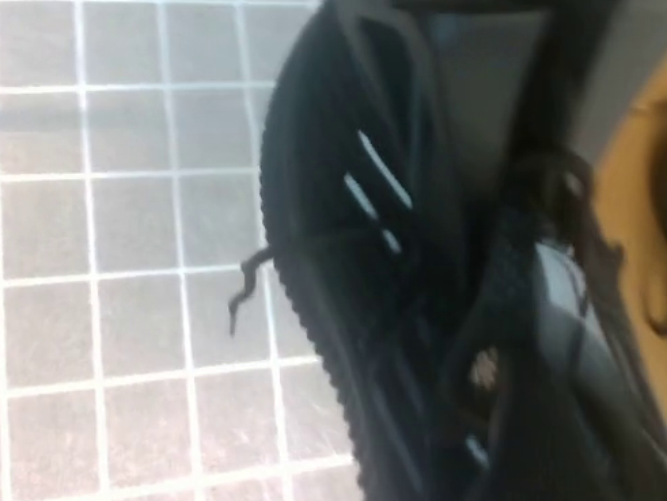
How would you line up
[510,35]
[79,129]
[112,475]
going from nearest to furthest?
[510,35], [112,475], [79,129]

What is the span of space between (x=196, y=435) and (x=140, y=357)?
0.141 feet

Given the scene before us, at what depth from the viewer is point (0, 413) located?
1.165 feet

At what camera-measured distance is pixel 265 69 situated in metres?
0.420

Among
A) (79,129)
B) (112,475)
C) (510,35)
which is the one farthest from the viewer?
(79,129)

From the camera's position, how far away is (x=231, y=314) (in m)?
0.388

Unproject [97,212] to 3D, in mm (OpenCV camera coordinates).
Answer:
(-110, -18, 384)

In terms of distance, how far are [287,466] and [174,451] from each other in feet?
0.168

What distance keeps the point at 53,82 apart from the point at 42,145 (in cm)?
3.3

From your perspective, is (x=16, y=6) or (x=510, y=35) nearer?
(x=510, y=35)

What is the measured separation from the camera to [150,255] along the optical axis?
15.16 inches

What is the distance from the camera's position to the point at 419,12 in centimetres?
14.4

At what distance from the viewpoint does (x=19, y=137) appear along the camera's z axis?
383mm

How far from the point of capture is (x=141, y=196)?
39.0 centimetres

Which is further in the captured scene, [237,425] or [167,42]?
[167,42]

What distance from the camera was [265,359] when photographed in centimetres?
38.7

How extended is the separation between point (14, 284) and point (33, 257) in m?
0.014

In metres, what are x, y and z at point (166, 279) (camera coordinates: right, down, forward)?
(-0.078, 0.013, 0.384)

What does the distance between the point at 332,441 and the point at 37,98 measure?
213 millimetres

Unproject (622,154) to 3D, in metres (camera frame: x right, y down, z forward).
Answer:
(0.148, -0.049, 0.415)

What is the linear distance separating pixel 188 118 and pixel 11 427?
0.531 feet

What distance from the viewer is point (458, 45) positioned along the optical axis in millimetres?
142

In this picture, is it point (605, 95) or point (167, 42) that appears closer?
point (605, 95)
